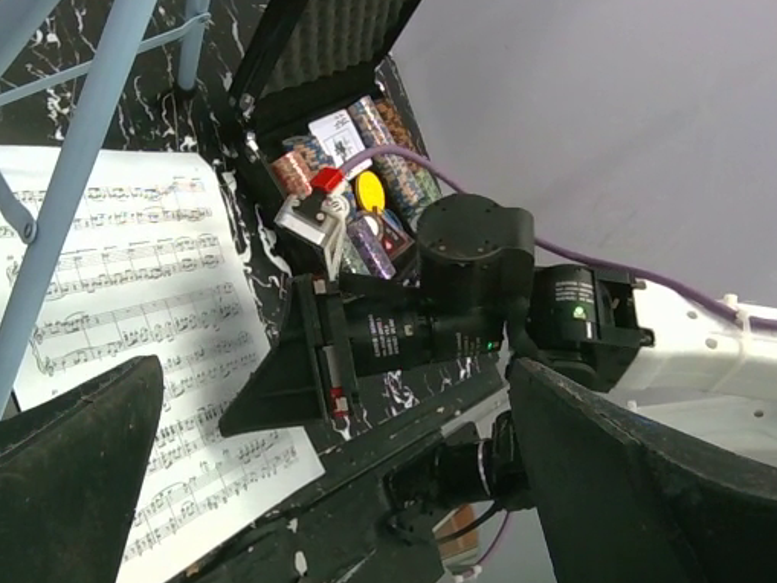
**When a scanner sweeps this picture from top to bottom, does it reach the page at <148, 281> later than the stand leg at <98, 103>?**
Yes

**Under the convention that brightness falls off with distance from the lens in a depth image, which object shows up more brightly, the stand leg at <98, 103> or the page at <148, 281>?**
The stand leg

**If the two vertical halves of the frame changed places, would the stand leg at <98, 103> be found to the right of the centre line?**
Yes

**Suppose a sound pulse were emitted from the camera. Which would it hit sooner, the page at <148, 281> or the stand leg at <98, 103>?**
The stand leg

**To open up the sideways distance to the stand leg at <98, 103>, should the arm shift right or left as seen by the wrist camera?**
Right

